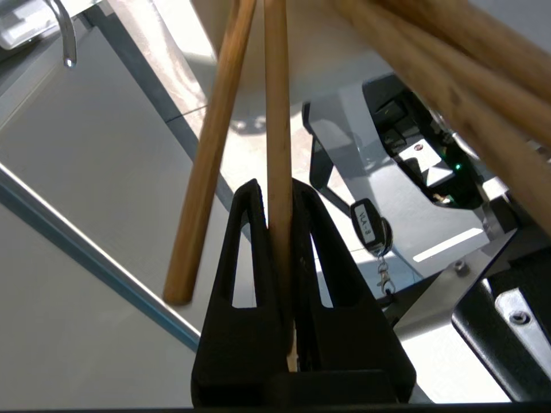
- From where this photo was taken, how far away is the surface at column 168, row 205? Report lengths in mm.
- 642 millimeters
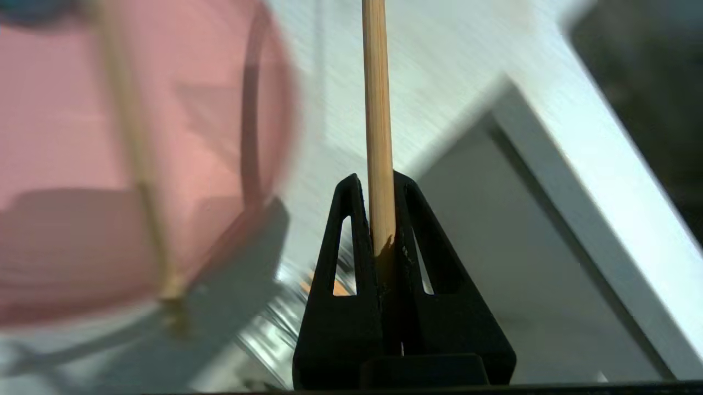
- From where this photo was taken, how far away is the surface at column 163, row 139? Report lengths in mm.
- 189 millimeters
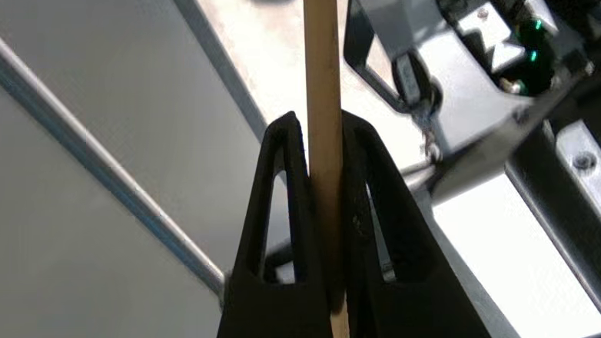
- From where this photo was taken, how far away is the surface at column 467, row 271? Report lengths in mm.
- 339 millimeters
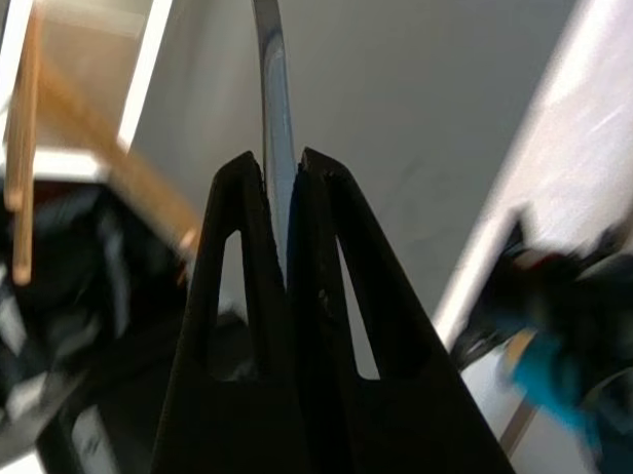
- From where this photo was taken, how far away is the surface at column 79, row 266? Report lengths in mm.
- 806 millimeters
